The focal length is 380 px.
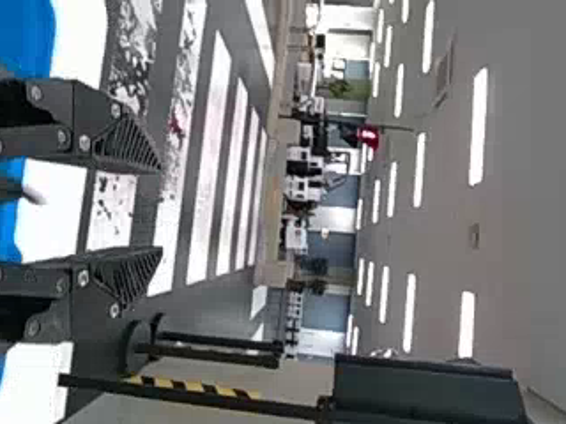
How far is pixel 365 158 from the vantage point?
12404mm

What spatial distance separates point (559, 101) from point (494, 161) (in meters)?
1.011

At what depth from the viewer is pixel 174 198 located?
9.002 feet

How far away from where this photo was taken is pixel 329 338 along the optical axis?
12.453 metres

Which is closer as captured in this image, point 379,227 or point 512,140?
point 512,140

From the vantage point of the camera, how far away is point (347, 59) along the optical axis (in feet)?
41.629

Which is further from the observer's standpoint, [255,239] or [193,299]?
[255,239]

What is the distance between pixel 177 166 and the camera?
2.778 metres

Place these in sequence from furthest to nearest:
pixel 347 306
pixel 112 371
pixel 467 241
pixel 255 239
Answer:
1. pixel 347 306
2. pixel 255 239
3. pixel 467 241
4. pixel 112 371

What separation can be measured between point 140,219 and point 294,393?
54.34 inches

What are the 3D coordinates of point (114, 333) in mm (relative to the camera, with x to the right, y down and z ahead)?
(-906, 651, 2049)

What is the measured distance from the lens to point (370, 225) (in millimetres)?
10905

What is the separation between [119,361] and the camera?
84.18 inches

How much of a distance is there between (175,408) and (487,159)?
355.2 centimetres

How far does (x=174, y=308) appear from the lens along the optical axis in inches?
114.89

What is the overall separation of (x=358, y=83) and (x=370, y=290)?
682.5cm

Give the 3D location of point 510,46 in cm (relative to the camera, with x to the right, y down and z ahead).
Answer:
(212.5, -155.1, 353.8)

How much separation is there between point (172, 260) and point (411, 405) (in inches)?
75.68

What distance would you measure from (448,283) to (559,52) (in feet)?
9.026

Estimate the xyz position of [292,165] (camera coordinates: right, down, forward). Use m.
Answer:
(0.228, -1.112, 9.082)

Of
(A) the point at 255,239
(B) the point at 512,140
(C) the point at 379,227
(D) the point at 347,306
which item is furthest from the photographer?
(D) the point at 347,306

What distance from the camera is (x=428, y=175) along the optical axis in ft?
19.124

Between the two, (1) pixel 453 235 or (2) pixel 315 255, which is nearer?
(1) pixel 453 235
